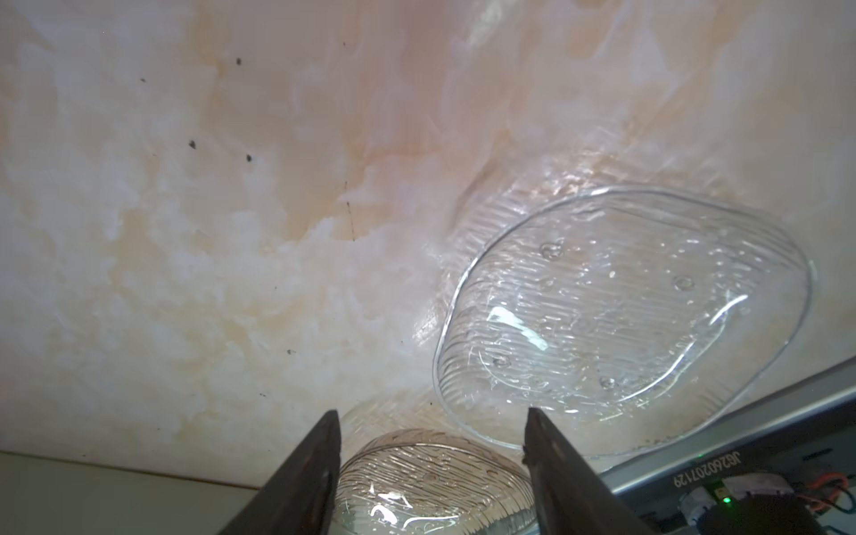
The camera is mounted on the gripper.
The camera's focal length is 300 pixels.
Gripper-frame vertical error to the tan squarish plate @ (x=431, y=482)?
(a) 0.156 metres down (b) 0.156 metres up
(a) 0.156 metres down
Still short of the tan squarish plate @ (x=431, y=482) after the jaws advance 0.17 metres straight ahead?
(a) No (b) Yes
(a) No
